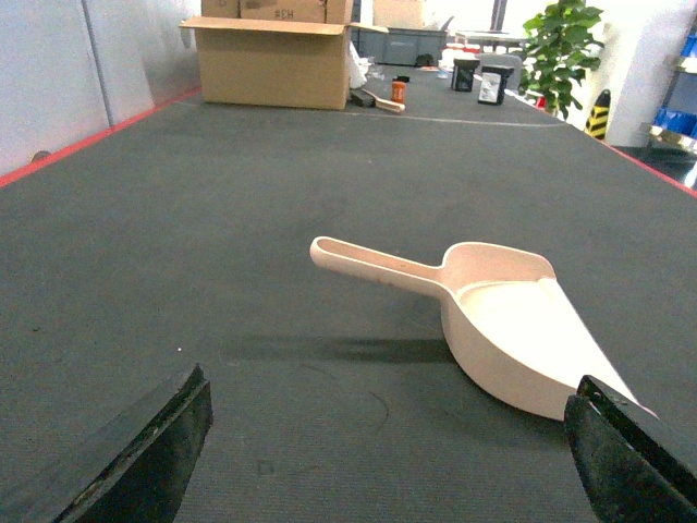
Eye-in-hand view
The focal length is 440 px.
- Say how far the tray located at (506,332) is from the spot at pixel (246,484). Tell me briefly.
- Approximately 0.287 m.
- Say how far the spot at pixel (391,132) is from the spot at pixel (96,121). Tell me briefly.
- Approximately 0.754 m.
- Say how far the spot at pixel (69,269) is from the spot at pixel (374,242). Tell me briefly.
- Approximately 0.388 m.
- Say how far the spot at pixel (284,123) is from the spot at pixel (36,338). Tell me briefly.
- Approximately 0.959 m.
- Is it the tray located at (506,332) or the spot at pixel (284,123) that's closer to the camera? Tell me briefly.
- Looks like the tray located at (506,332).
